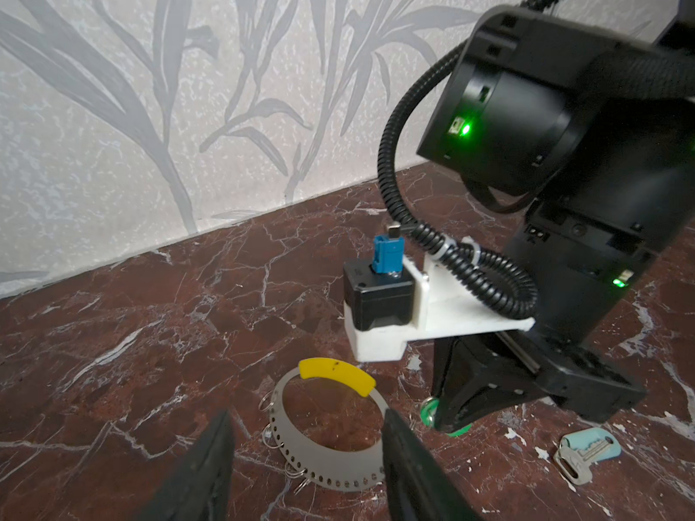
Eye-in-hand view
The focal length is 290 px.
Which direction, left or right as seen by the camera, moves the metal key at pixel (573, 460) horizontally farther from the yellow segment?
right
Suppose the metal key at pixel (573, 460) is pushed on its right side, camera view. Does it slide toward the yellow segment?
yes
